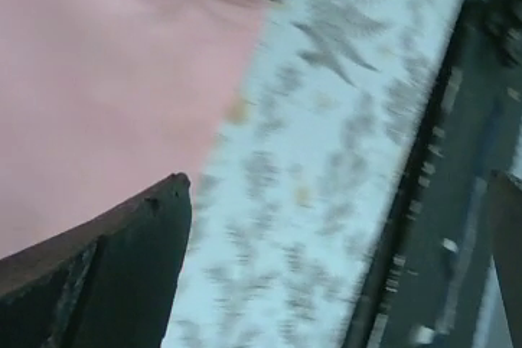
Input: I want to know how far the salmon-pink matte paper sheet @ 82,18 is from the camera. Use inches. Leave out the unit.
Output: 10.2
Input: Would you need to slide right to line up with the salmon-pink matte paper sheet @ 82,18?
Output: No
